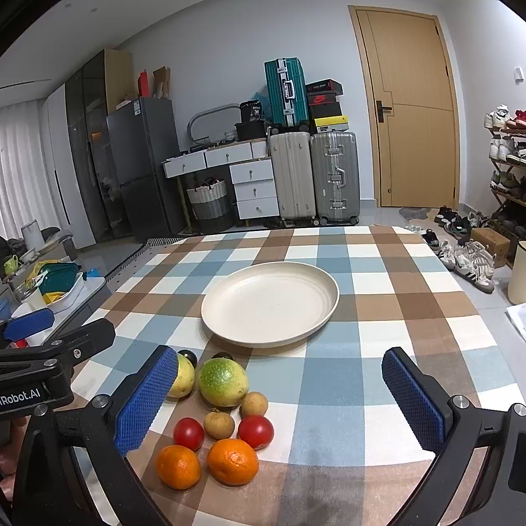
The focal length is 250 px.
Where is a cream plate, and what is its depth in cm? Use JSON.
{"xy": [267, 304], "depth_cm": 37.1}
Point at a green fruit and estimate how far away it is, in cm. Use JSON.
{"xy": [222, 377], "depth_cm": 21.0}
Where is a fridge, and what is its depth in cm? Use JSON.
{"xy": [141, 128], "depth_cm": 163.3}
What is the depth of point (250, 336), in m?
0.314
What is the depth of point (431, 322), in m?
0.289
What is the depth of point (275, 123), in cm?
163.4
